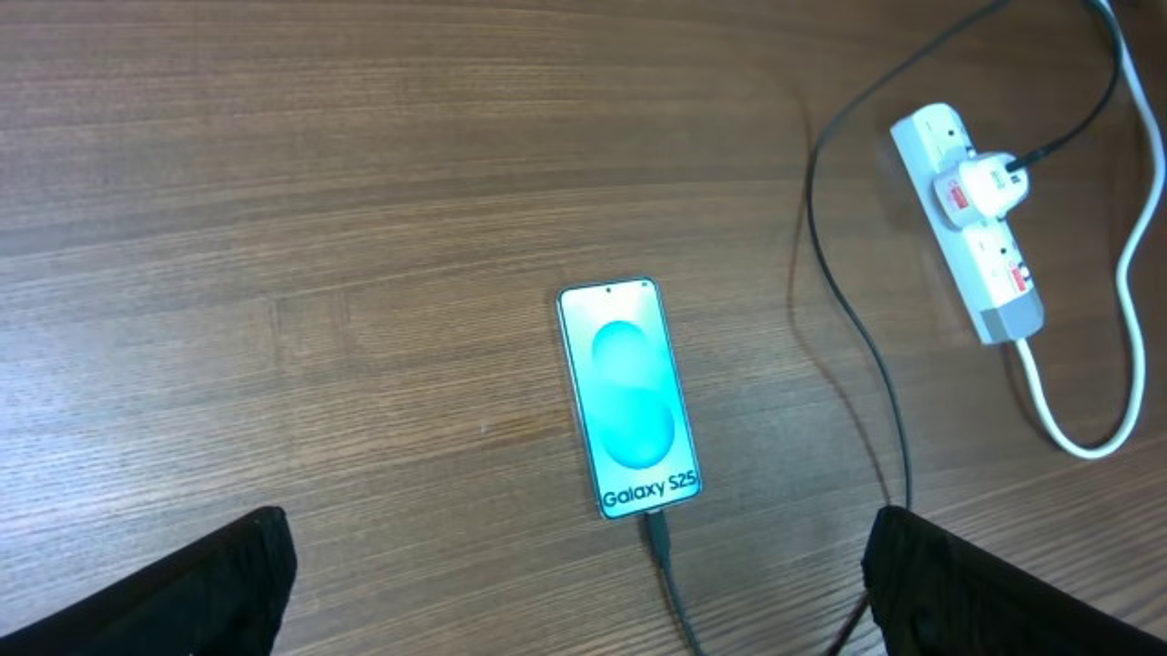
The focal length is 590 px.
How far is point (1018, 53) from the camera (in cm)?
59.0
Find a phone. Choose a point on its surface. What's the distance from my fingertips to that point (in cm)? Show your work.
Where the fingertips would meet: pixel (578, 538), depth ≈ 9.5 cm
Phone: pixel (629, 401), depth ≈ 37.7 cm
Forward = object depth - fingertip depth = 37.7 - 9.5 = 28.2 cm
Right of the fingertips ≈ 3.0 cm
Down from the fingertips ≈ 1.2 cm
Total distance = sqrt(forward^2 + right^2 + down^2) = sqrt(28.2^2 + 3.0^2 + 1.2^2) = 28.4 cm
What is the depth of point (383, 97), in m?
0.375
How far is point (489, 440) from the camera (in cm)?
35.3
